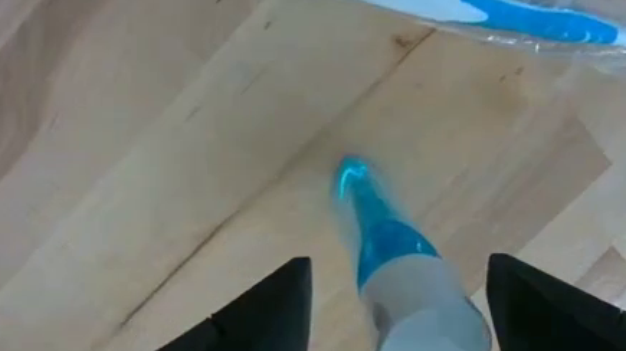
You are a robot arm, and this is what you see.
How far does the camera sit from the spot at pixel x=556, y=13?
A) 34cm B) 7cm C) 16cm
C
how far away is the spot at pixel x=620, y=255 from the spot at pixel x=556, y=13
A) 11cm B) 6cm C) 36cm D) 20cm
A
Need to know the nearer one: the spot at pixel x=127, y=10 or the spot at pixel x=620, y=255.
A) the spot at pixel x=620, y=255 B) the spot at pixel x=127, y=10
B
